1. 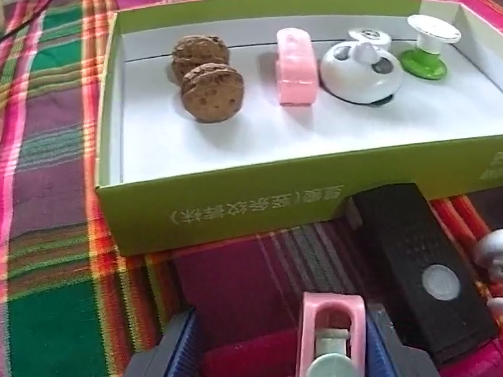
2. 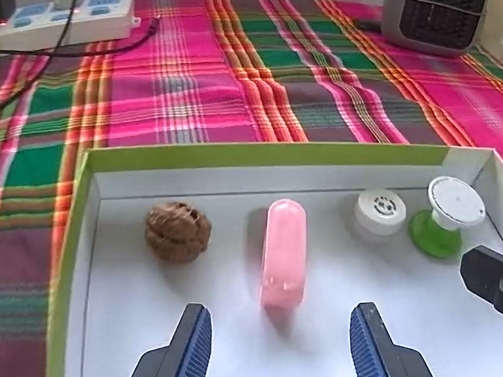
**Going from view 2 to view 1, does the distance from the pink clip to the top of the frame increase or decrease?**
decrease

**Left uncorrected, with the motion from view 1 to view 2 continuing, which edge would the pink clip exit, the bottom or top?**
bottom

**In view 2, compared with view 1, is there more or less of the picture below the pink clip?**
less

